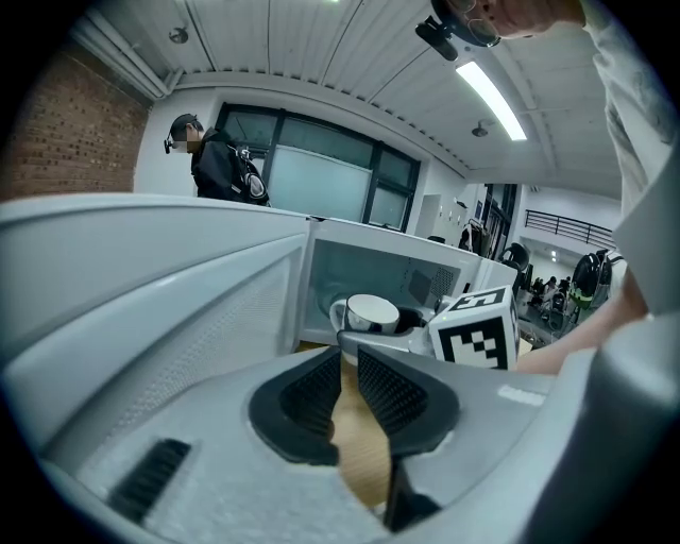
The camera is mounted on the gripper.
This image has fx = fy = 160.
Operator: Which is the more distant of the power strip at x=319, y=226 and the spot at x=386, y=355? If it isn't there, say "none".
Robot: none
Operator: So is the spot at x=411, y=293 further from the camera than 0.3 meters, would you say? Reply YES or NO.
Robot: YES
